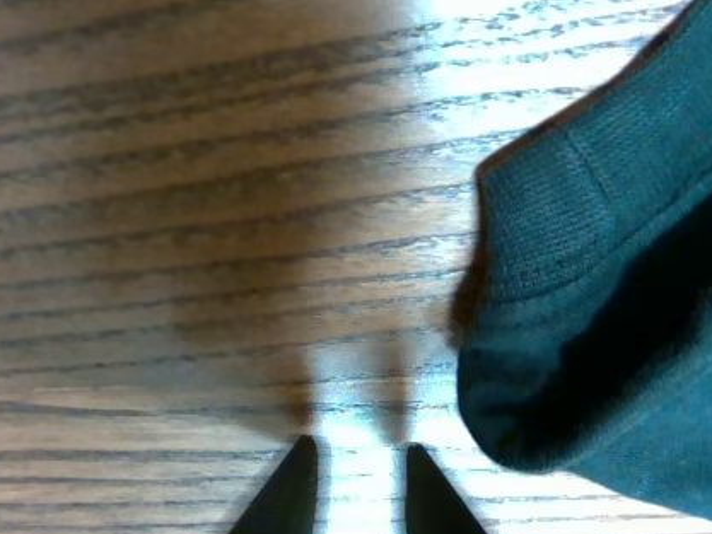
nearest pick (the spot at pixel (436, 23), the spot at pixel (53, 517)) - The spot at pixel (436, 23).
distance the spot at pixel (53, 517) to the spot at pixel (414, 287) - 81 mm.
camera range to the spot at pixel (134, 241) - 86 mm.
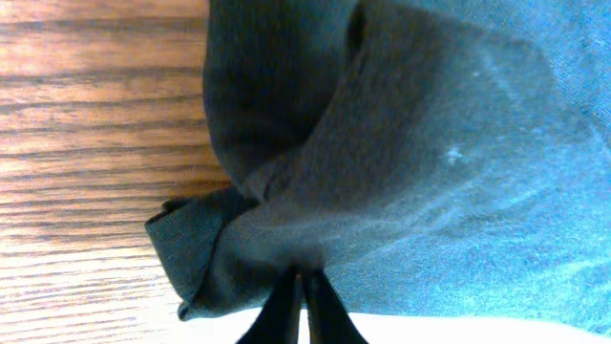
nearest pick (the spot at pixel (583, 152), the spot at pixel (185, 95)) - The spot at pixel (185, 95).
distance the spot at pixel (57, 287) to the spot at pixel (437, 74) - 121 mm.
camera range to the spot at pixel (57, 287) - 90 mm.
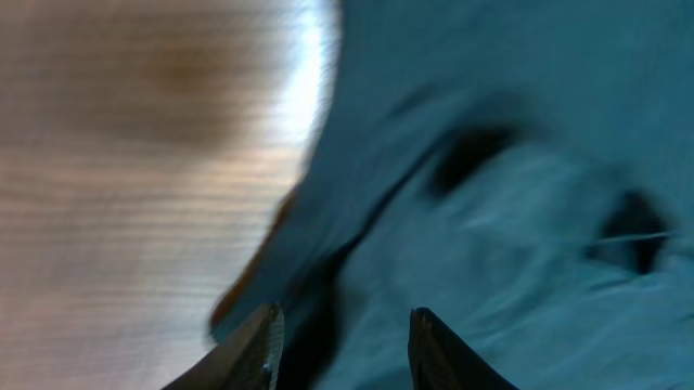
nearest pick (the spot at pixel (107, 101), the spot at pixel (579, 52)) - The spot at pixel (107, 101).
distance the spot at pixel (579, 52) to the spot at pixel (514, 66) - 29 mm.
camera range to the spot at pixel (468, 193) - 152 mm.
